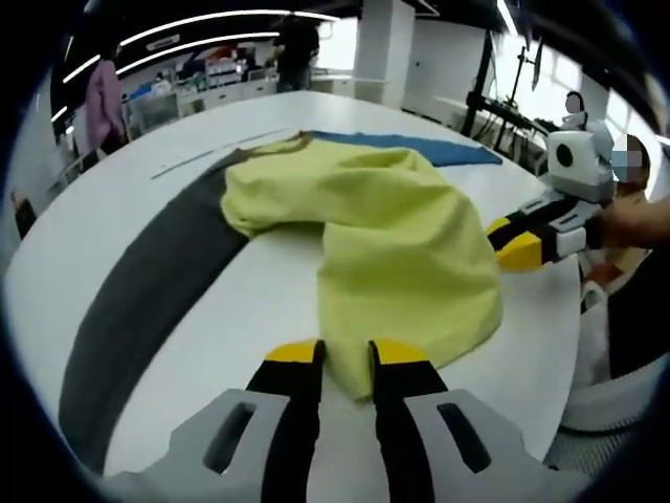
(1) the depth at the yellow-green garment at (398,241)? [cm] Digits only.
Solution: 12.8
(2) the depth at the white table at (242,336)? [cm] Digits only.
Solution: 12.0
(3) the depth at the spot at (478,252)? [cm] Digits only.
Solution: 13.3
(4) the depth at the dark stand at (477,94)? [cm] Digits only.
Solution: 54.6
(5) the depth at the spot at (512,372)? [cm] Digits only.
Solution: 10.4
